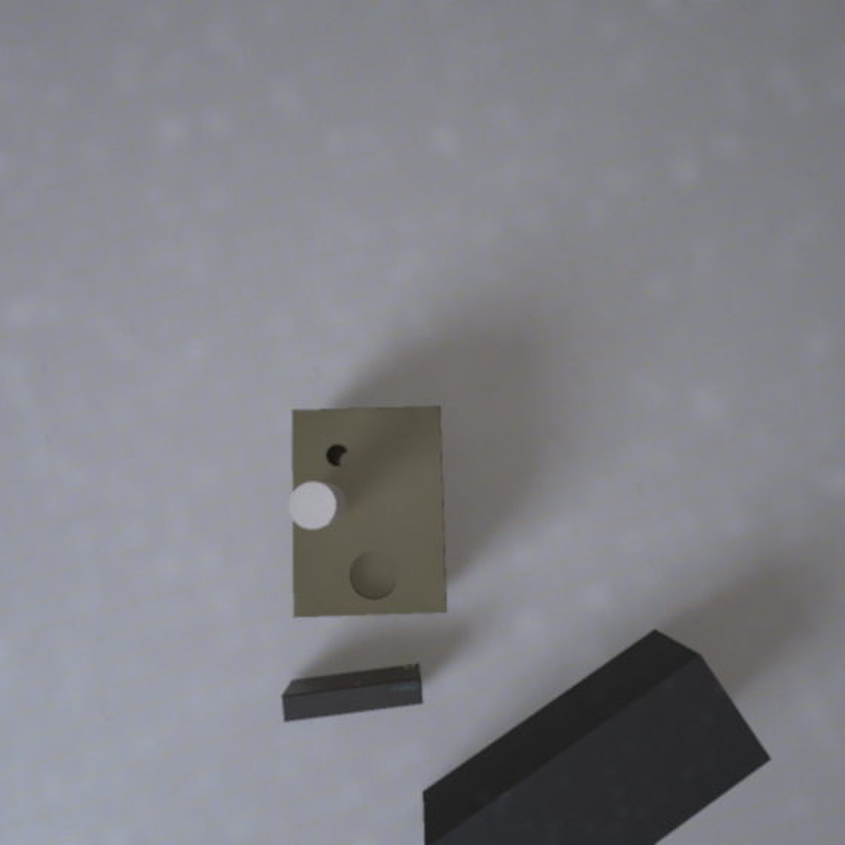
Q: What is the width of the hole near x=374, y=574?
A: roughly 0.9 in
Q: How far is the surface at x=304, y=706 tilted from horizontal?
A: roughly 0°
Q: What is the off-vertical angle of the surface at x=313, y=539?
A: roughly 90°
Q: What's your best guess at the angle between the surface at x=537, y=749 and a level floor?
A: roughly 90°
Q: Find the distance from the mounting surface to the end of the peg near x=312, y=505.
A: roughly 1.6 in
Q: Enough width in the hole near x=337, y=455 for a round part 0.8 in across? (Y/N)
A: N
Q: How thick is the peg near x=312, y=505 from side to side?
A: roughly 0.7 in
